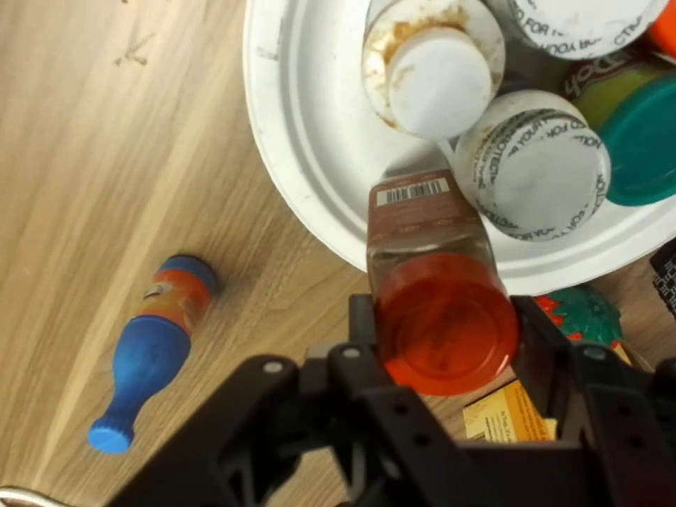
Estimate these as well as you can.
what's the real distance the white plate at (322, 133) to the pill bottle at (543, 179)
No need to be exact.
11 cm
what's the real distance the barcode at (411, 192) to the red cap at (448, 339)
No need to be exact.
7 cm
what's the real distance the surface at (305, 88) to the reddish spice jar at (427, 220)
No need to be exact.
9 cm
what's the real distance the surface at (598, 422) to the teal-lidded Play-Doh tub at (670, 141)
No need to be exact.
13 cm
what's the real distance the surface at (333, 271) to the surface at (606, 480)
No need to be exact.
22 cm
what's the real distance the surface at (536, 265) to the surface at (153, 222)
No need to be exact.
20 cm
